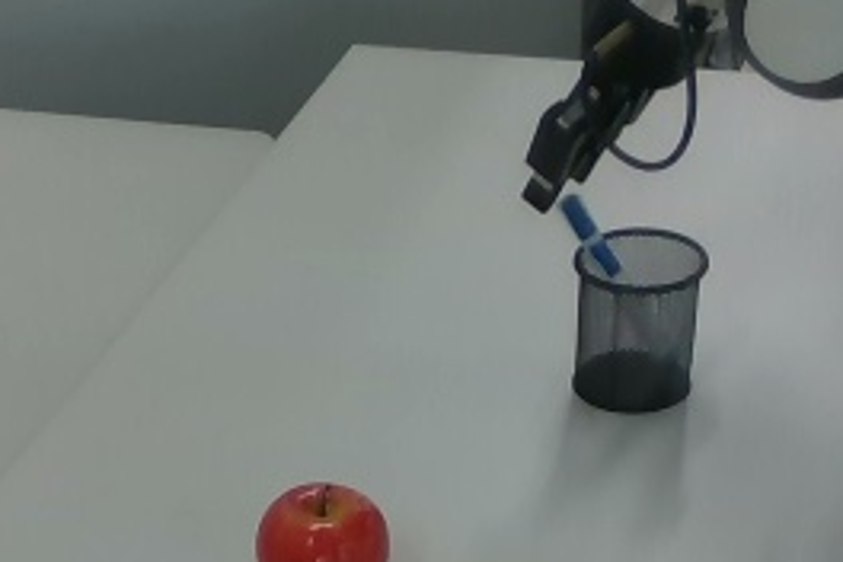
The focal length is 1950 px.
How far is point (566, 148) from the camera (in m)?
1.23
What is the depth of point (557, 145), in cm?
123.9
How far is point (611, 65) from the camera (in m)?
1.20
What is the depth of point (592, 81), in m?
1.22
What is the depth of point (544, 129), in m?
1.23
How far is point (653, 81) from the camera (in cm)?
120.6
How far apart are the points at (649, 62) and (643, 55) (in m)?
0.006
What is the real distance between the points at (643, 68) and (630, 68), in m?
0.008
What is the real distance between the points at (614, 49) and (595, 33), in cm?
1.8
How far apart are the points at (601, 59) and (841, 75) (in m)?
0.21
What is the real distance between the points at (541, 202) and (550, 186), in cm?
1.5
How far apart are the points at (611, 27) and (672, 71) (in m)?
0.05
